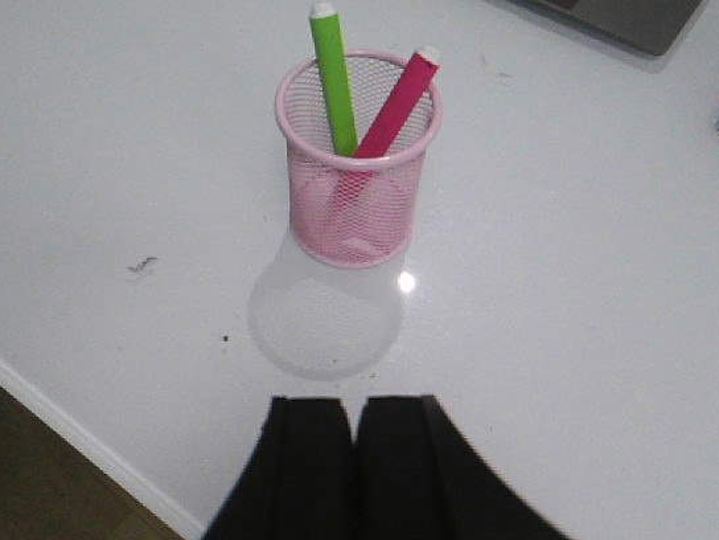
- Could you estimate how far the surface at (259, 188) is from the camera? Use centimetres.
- 44.0 centimetres
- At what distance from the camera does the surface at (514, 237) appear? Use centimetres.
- 42.8 centimetres
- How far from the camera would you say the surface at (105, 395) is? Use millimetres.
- 354 millimetres
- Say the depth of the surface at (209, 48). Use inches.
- 20.3 inches
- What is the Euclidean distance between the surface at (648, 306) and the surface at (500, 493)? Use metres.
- 0.354 metres
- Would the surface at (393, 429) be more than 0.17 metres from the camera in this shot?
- no
